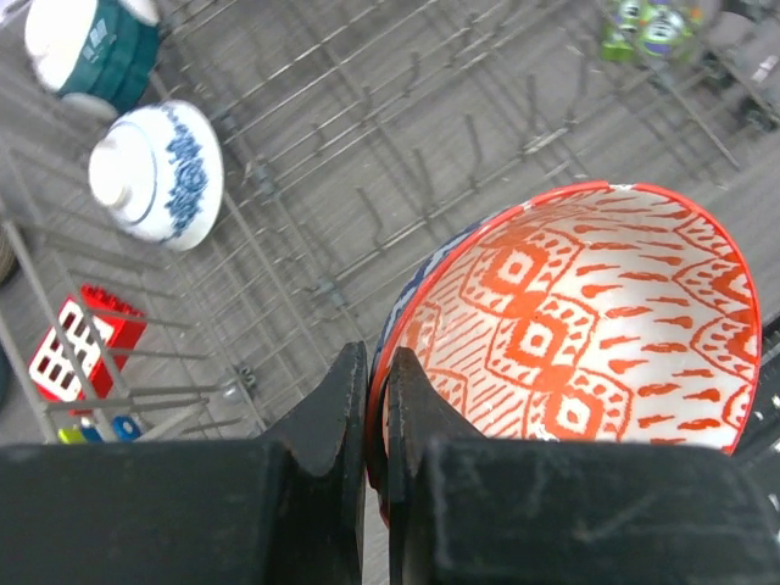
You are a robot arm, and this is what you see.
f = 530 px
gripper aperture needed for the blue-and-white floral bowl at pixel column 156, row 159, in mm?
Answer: about 95 millimetres
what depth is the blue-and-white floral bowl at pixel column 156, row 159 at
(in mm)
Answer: about 372 millimetres
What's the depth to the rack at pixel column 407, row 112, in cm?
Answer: about 47.1 centimetres
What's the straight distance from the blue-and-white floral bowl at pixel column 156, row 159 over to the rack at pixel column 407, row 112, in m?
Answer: about 0.218 metres
